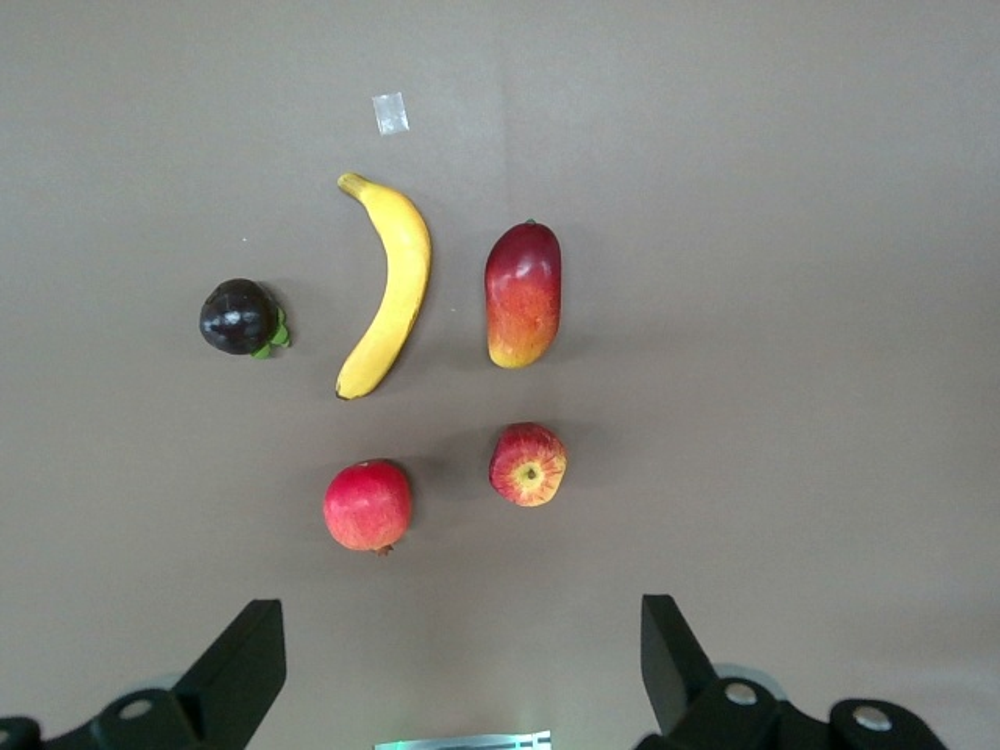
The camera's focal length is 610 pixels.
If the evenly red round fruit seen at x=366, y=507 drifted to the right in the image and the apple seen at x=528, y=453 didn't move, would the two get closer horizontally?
yes
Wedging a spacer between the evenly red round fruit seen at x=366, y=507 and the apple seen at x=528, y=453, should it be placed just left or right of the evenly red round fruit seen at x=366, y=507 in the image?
right
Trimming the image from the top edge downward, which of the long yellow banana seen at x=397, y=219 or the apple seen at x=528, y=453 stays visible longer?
the apple
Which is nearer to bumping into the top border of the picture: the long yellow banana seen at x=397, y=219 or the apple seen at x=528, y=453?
the long yellow banana
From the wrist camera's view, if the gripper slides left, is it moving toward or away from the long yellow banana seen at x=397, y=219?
toward
